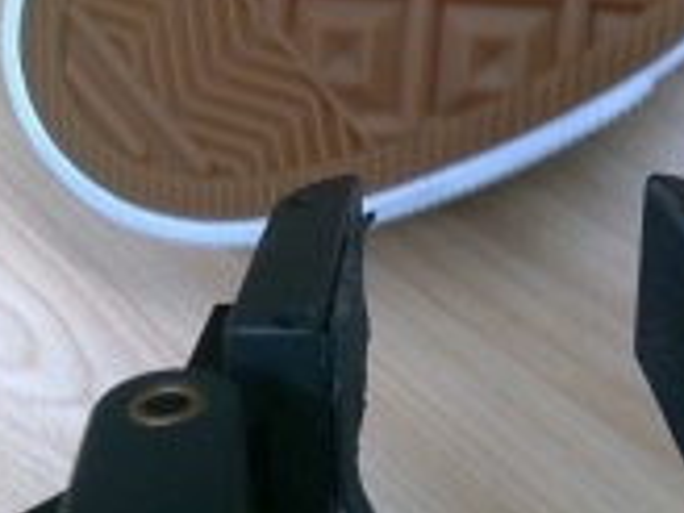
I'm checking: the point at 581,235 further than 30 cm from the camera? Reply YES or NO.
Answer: NO
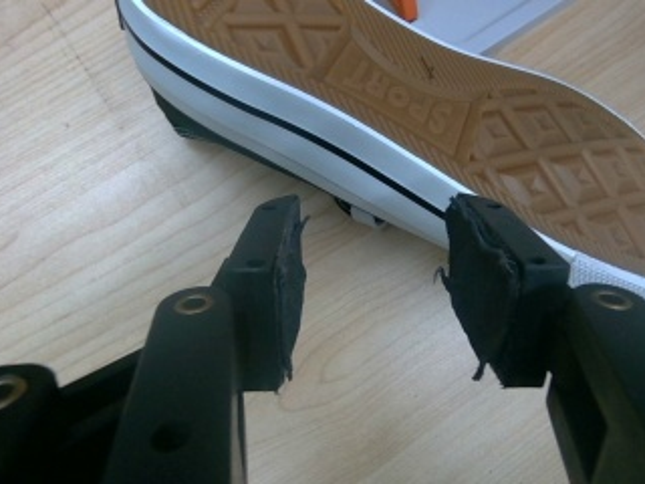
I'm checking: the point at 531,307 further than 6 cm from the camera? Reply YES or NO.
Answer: YES
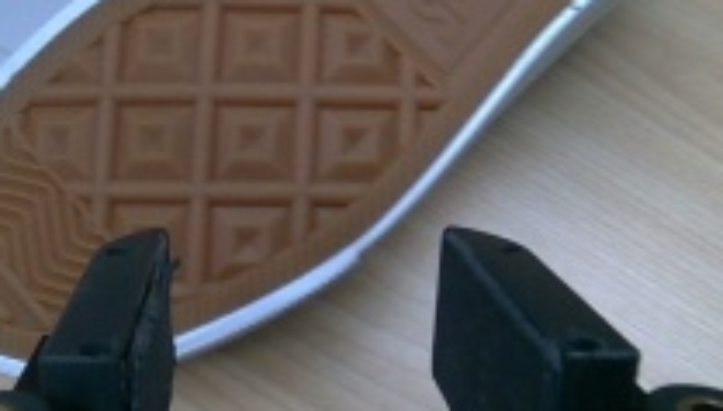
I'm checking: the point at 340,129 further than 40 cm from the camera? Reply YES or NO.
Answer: NO
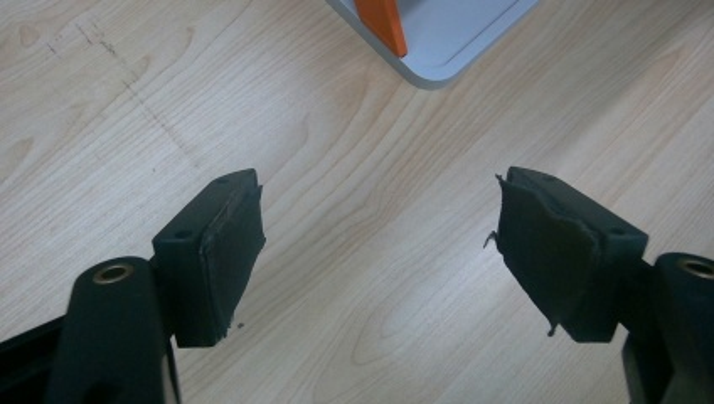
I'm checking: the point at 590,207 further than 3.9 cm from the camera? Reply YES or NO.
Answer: YES
